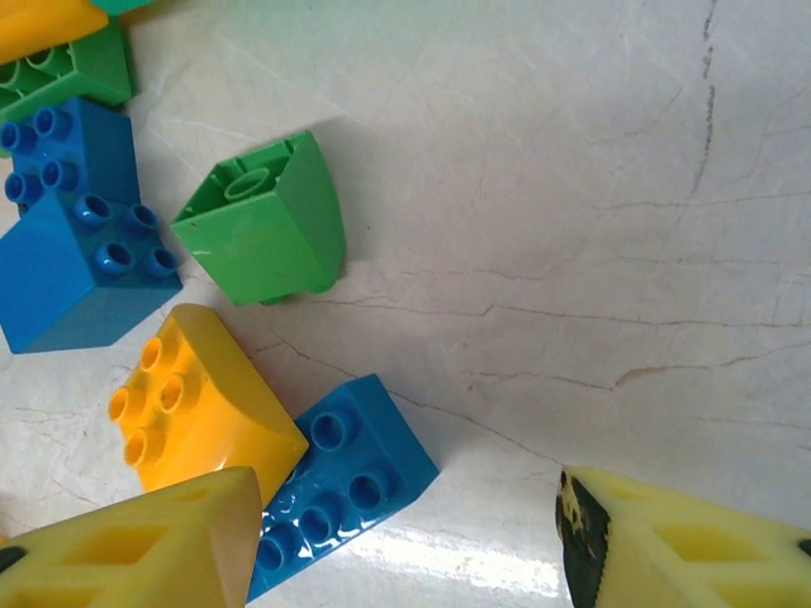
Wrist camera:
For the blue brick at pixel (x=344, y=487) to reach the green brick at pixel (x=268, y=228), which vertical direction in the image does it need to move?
up
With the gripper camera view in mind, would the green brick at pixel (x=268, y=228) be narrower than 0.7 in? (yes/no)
no
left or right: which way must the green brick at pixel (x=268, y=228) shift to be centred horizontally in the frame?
right
